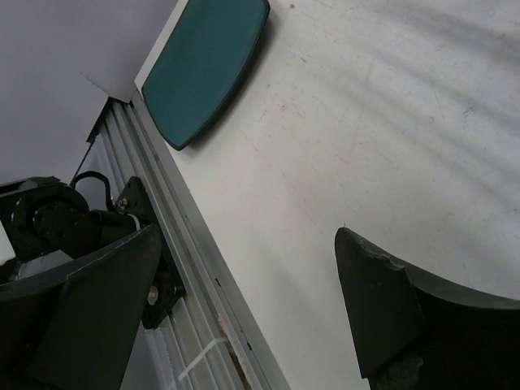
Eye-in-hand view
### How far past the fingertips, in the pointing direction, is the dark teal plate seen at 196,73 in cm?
25.3 centimetres

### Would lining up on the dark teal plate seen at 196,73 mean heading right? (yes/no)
no

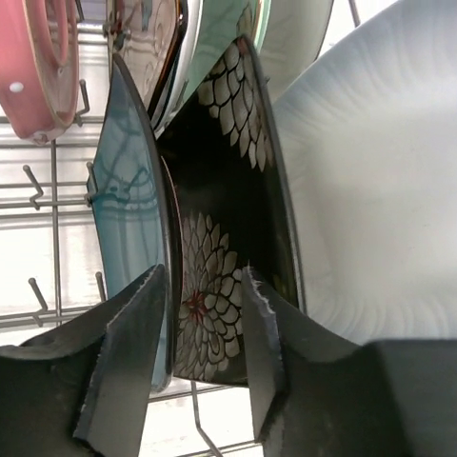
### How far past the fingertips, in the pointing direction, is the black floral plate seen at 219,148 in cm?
12.4 centimetres

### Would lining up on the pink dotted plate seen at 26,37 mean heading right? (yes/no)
no

